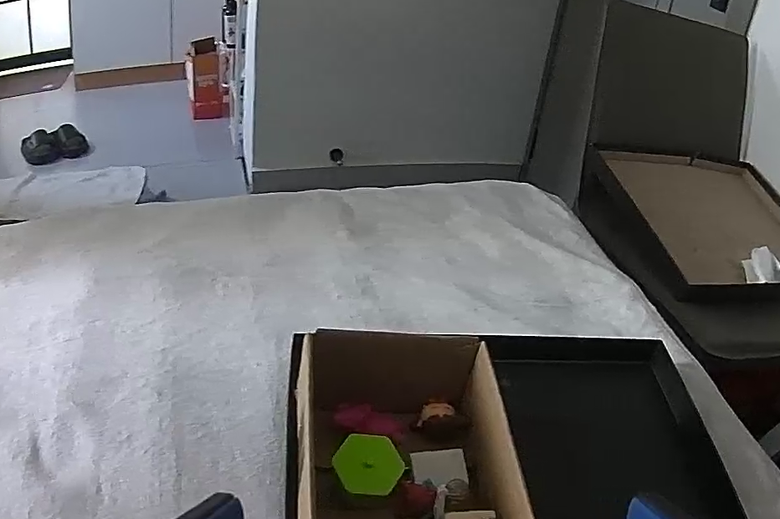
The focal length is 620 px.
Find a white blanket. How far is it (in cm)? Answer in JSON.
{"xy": [42, 384], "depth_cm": 51.2}
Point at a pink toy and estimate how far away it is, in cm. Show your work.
Pixel: (353, 418)
Endpoints: (334, 413), (405, 428)
Apparent size = √((405 − 334)² + (428 − 413)²) = 73 px
True size ≈ 5.8 cm
Distance = focal length × true size ÷ apparent size = 620 × 5.8 ÷ 73 = 49.3 cm
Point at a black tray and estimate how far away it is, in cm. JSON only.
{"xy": [604, 421], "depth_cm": 58.3}
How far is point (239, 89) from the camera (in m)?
1.730
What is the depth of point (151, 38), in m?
2.225
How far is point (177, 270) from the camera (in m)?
0.687
